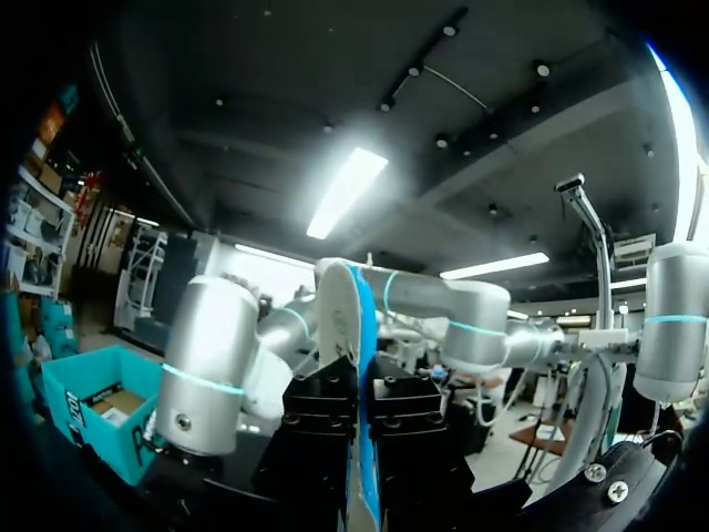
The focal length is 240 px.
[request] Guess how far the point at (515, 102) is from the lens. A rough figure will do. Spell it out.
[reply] One hundred eighteen centimetres.
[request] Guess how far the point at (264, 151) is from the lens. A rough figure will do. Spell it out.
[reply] Two hundred forty-one centimetres.
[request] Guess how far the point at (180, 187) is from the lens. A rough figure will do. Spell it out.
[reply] Three hundred seven centimetres.
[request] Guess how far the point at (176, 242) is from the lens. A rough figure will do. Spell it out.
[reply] One hundred fifty-five centimetres.
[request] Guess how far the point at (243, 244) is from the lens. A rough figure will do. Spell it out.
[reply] Four hundred twenty-five centimetres.
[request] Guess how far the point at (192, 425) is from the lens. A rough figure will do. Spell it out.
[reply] Thirteen centimetres.
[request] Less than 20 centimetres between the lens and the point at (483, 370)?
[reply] No.
